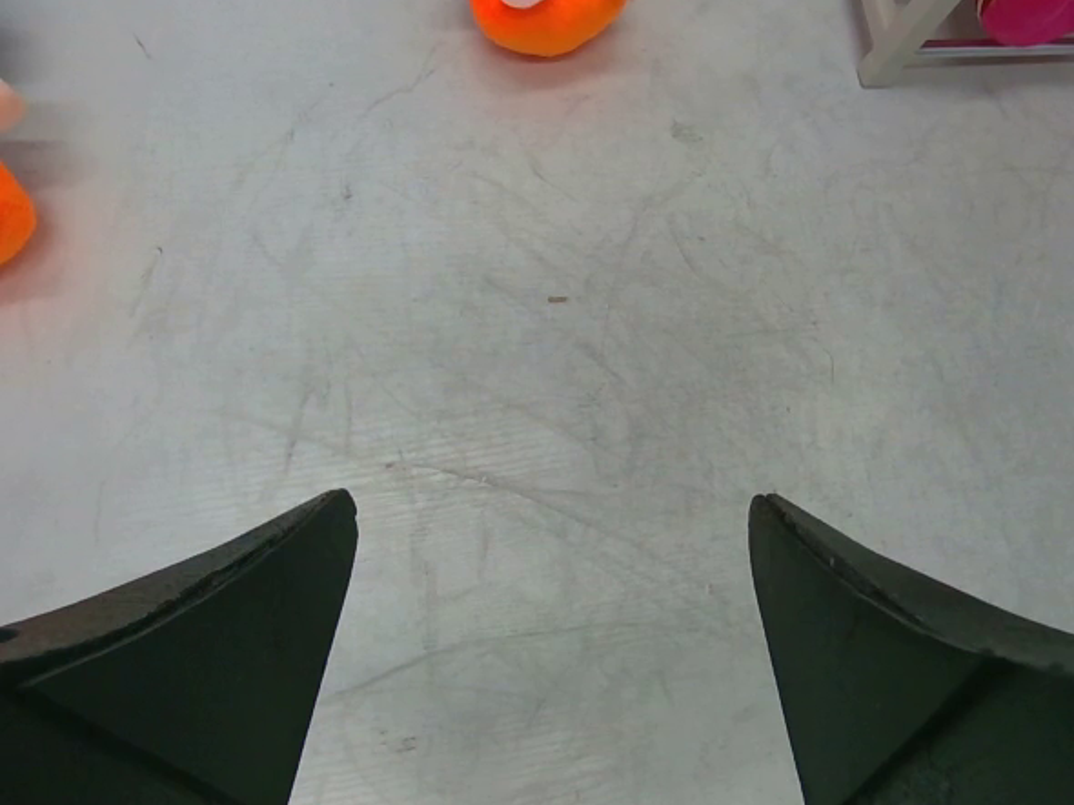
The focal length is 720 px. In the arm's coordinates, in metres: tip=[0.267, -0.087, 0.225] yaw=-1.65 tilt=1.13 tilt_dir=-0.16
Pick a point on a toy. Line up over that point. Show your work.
Toy: at (536, 17)
Spot straight below the gripper: (500, 557)
Error right in the image: about 0.003 m
Error up in the image: about 0.263 m
Image right, in the arm's axes = (cos(yaw), sin(yaw)) = (cos(-1.65), sin(-1.65)) = (-0.079, -0.997)
Image up, in the arm's axes = (-sin(yaw), cos(yaw)) = (0.997, -0.079)
Move = error right * image right + error up * image up = 0.003 * (-0.079, -0.997) + 0.263 * (0.997, -0.079) = (0.262, -0.024) m
Target = tip + move = (0.267, -0.087) + (0.262, -0.024) = (0.529, -0.111) m
Distance to move = sqrt(0.262^2 + (-0.024)^2) = 0.263 m
Lined up to begin with (within 0.02 m)? 0.263 >= 0.02, so no
